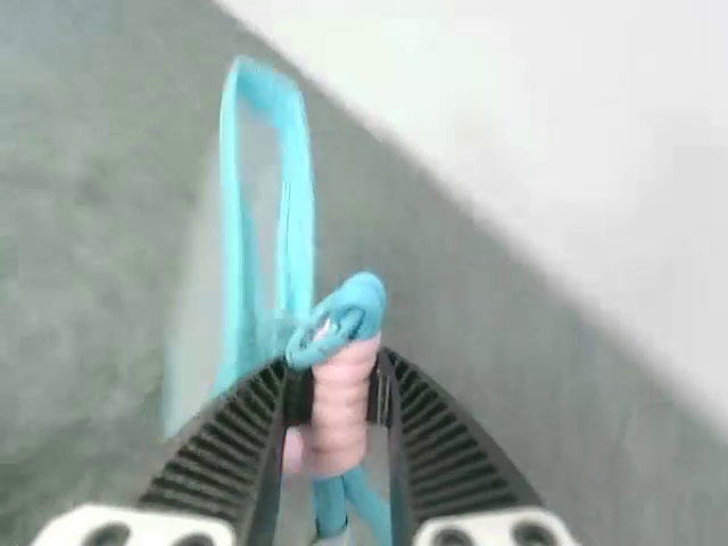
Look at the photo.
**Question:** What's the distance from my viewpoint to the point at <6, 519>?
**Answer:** About 28.3 centimeters

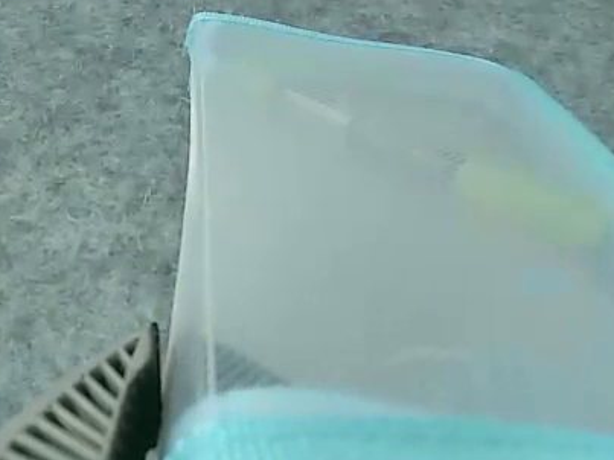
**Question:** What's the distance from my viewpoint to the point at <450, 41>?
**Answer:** About 26.1 centimeters

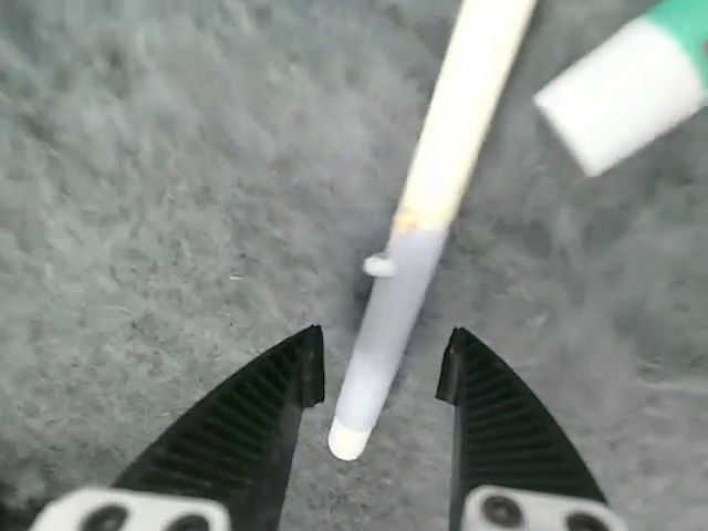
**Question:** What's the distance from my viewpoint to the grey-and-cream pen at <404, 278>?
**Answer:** About 11.5 centimeters

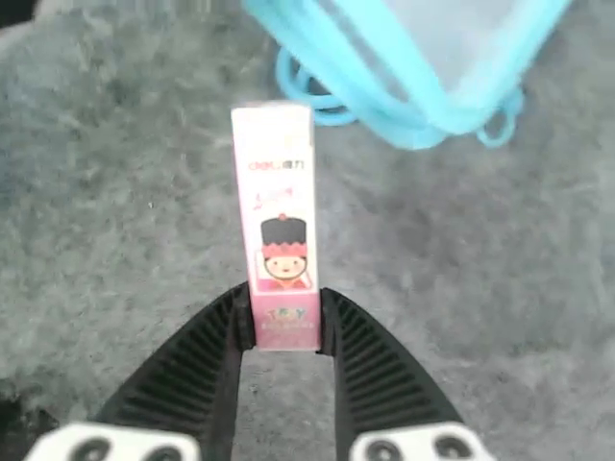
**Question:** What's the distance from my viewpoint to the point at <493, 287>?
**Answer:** About 23.0 centimeters

